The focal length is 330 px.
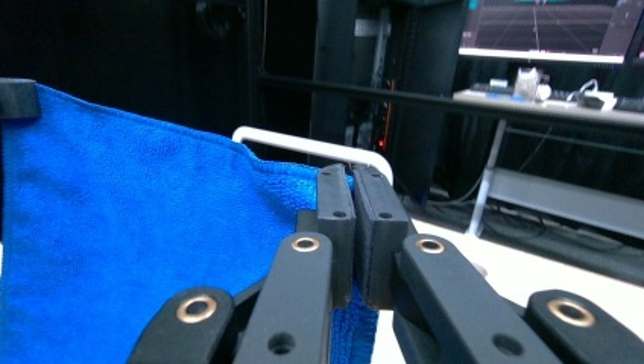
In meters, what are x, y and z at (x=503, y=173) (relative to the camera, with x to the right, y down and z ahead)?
(0.842, -0.037, 1.519)

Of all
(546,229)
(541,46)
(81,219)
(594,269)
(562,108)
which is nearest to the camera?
(81,219)

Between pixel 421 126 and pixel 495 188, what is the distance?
46.9 cm

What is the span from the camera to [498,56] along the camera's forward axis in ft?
4.515

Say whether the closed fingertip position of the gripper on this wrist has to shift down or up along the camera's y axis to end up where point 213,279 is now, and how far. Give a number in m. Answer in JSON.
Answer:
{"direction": "down", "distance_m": 0.047}

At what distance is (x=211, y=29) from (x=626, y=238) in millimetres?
2193

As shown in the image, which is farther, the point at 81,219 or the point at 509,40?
the point at 509,40

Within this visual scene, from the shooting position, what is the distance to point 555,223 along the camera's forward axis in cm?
180.9

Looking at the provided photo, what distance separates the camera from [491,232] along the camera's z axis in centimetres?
173.6

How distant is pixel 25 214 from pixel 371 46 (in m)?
2.023

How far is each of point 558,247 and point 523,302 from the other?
62.10 inches

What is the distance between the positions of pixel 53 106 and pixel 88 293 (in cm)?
12.1

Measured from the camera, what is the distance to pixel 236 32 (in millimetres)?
1445

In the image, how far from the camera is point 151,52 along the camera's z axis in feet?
4.013

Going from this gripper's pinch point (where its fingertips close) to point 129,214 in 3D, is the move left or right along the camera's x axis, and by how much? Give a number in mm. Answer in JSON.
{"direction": "left", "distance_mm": 126}

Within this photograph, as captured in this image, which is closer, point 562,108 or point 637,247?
point 562,108

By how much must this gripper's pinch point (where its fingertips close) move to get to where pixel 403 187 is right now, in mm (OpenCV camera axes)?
(477, 27, 1848)

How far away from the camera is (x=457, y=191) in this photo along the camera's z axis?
6.570ft

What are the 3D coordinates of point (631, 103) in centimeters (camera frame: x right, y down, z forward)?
(96.6, -24.3, 102.5)

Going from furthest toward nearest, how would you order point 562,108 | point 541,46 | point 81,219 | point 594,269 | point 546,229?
point 546,229 > point 594,269 > point 541,46 > point 562,108 > point 81,219

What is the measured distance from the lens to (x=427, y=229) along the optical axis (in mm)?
520

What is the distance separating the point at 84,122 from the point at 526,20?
5.157 feet

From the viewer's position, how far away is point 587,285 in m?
0.411

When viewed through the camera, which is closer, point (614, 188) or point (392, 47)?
point (614, 188)

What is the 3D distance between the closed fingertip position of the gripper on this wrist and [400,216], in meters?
0.035

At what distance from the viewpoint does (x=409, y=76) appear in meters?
1.918

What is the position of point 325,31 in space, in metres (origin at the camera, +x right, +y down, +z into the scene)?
(0.020, -0.699, 1.525)
